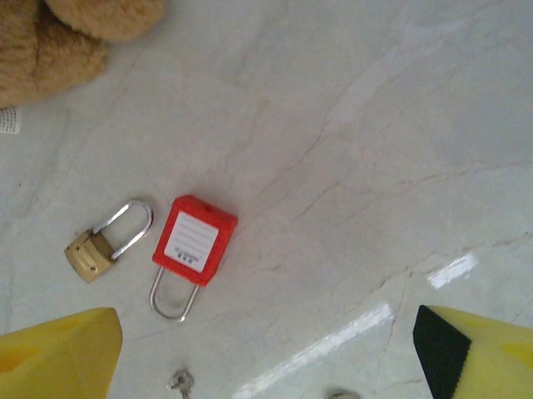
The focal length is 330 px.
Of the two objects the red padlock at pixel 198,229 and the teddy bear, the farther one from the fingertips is the teddy bear.
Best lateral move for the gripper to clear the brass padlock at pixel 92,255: right.
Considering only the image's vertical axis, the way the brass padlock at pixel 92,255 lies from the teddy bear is down.
